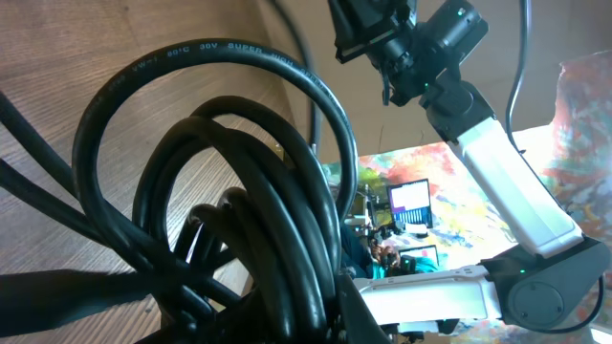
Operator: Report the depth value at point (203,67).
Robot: ~469 mm
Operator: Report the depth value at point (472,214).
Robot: ~2476 mm
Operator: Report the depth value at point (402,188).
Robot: ~2491 mm
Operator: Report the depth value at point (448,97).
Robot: ~371 mm
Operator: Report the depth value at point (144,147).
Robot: ~337 mm
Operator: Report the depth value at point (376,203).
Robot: ~2614 mm
